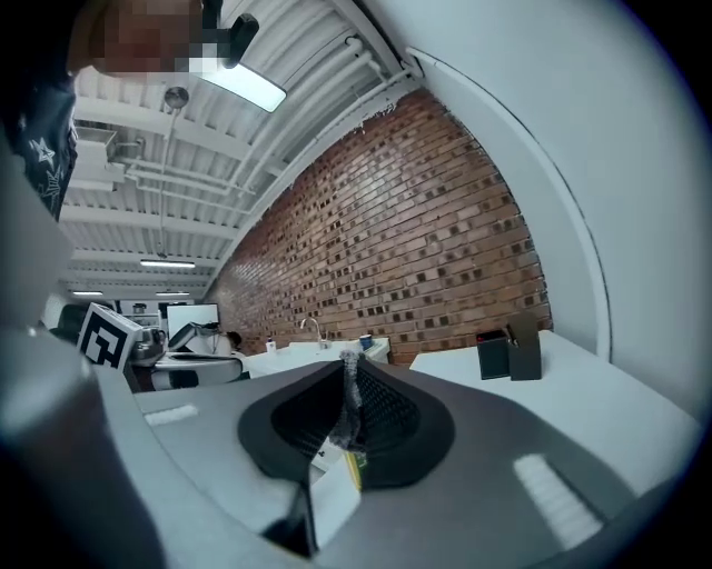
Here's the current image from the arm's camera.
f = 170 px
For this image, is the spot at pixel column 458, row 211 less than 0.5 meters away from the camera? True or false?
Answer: False
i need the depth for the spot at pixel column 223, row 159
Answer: 1.407 meters
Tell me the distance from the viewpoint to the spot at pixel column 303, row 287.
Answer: 1.388 meters
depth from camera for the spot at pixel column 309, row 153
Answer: 1.339 meters
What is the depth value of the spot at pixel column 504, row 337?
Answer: 0.339 meters
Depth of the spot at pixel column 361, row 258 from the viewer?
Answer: 1.055 meters
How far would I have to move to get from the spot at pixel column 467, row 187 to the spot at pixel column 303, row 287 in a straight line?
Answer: 1.326 meters
